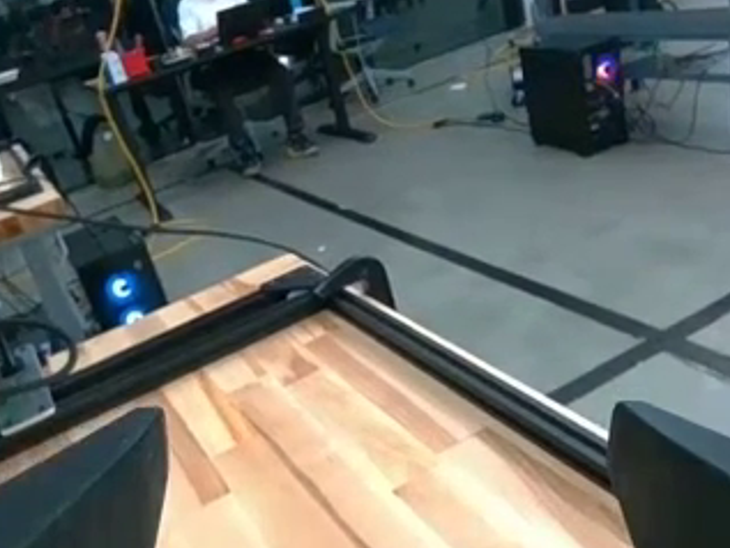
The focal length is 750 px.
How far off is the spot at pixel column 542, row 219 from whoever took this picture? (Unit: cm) 304 cm.
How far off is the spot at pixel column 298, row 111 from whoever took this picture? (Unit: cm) 477 cm.
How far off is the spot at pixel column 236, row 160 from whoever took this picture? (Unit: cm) 492 cm.
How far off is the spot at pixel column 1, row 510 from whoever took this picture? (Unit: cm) 7 cm.
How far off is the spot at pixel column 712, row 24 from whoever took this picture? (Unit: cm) 307 cm.
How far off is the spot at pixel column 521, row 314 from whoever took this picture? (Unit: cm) 242 cm.
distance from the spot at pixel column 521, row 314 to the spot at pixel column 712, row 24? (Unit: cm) 155 cm.
